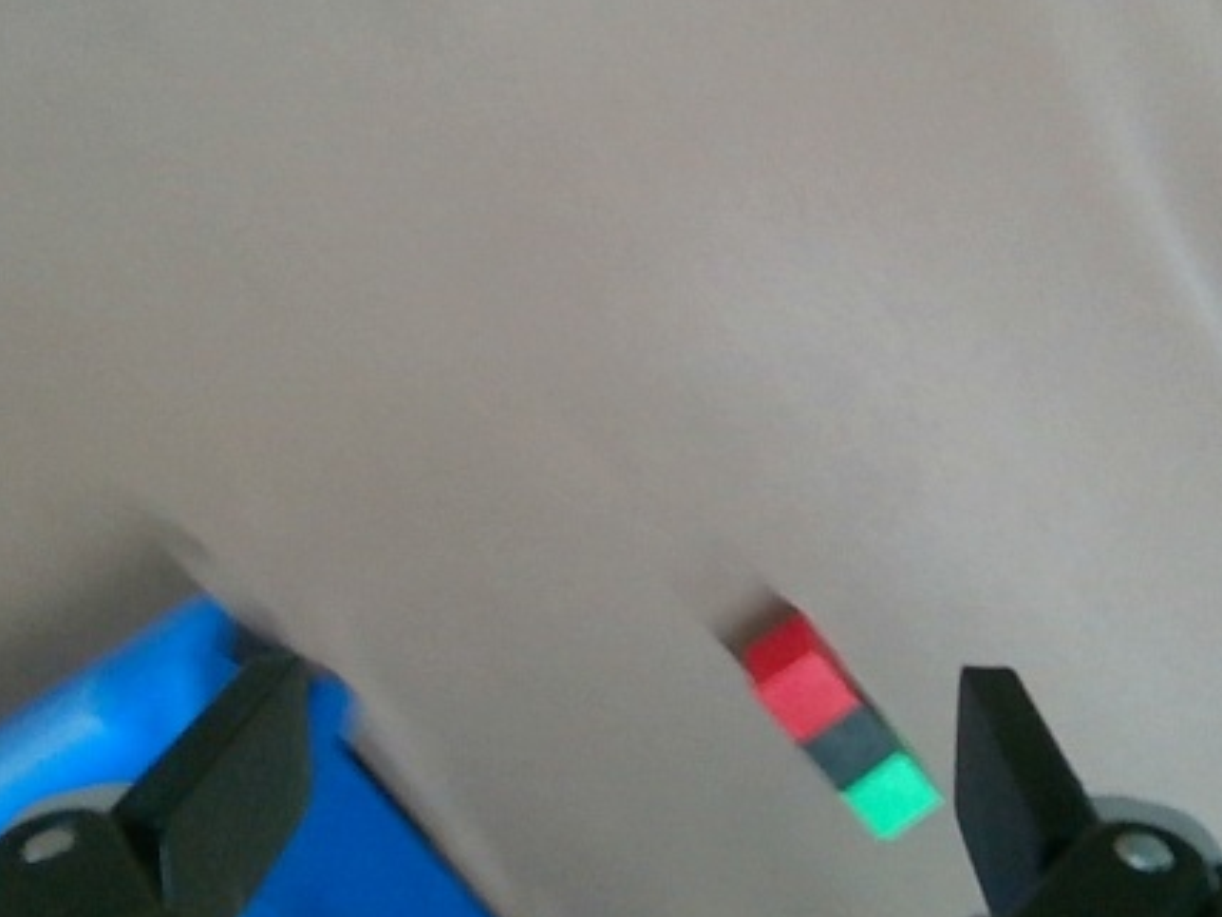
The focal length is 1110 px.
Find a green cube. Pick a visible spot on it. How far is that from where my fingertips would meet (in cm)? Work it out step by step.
Where the fingertips would meet: at (634, 734), depth ≈ 16.4 cm
Green cube: at (895, 795), depth ≈ 51.8 cm
Ahead = object depth - fingertip depth = 51.8 - 16.4 = 35.4 cm
Right of the fingertips ≈ 10.1 cm
Down from the fingertips ≈ 16.4 cm
Distance = sqrt(ahead^2 + right^2 + down^2) = sqrt(35.4^2 + 10.1^2 + 16.4^2) = 40.3 cm
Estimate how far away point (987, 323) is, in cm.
49.8
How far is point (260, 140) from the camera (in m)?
0.449
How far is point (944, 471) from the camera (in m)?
0.514
